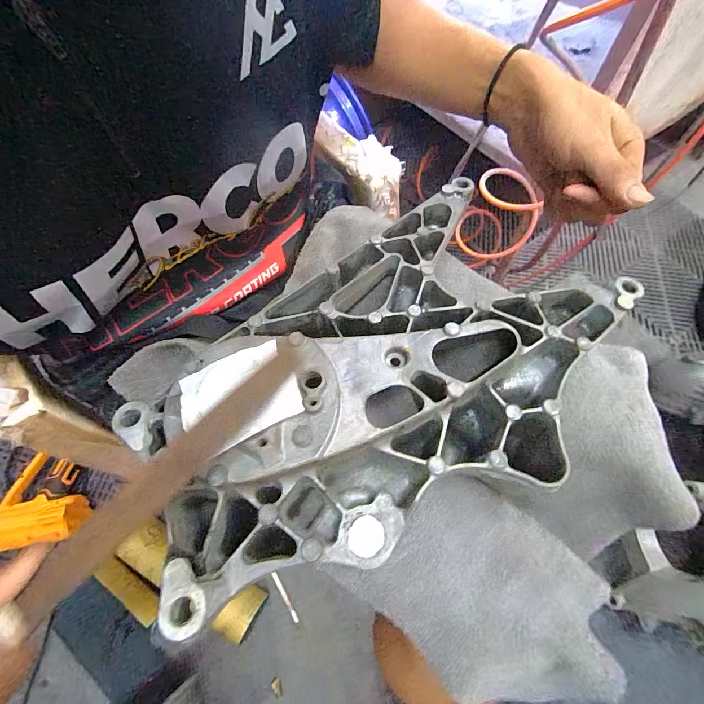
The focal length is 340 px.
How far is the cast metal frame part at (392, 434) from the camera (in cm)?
24.7
